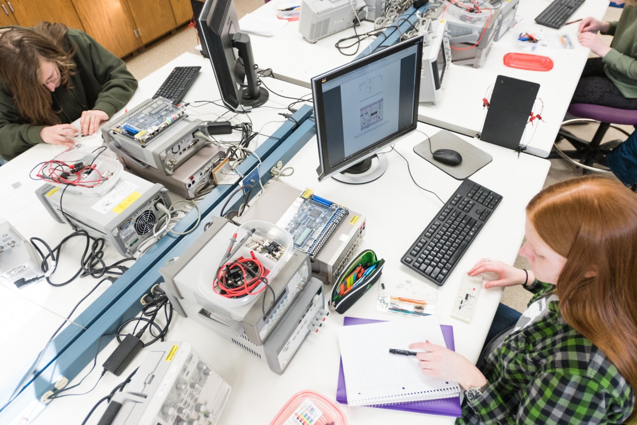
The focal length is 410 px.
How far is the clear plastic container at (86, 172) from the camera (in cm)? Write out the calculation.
Edge pixels: (46, 162), (117, 183)
Actual size: about 25.1 cm
Size in the image = sqrt((117 - 46)^2 + (183 - 162)^2) = 74 px
Depth = focal length * actual size / size in the image = 410 * 25.1 / 74 = 139.1 cm
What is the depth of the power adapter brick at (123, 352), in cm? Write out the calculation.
Edge pixels: (137, 337), (109, 371)
Actual size: about 12.2 cm
Size in the image = sqrt((137 - 109)^2 + (371 - 337)^2) = 44 px
Depth = focal length * actual size / size in the image = 410 * 12.2 / 44 = 113.7 cm
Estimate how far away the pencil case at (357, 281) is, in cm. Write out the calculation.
Edge pixels: (375, 254), (330, 307)
Actual size: about 20.3 cm
Size in the image = sqrt((375 - 330)^2 + (307 - 254)^2) = 70 px
Depth = focal length * actual size / size in the image = 410 * 20.3 / 70 = 118.9 cm
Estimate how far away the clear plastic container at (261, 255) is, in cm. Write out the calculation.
Edge pixels: (279, 227), (212, 300)
Actual size: about 24.5 cm
Size in the image = sqrt((279 - 212)^2 + (300 - 227)^2) = 99 px
Depth = focal length * actual size / size in the image = 410 * 24.5 / 99 = 101.5 cm
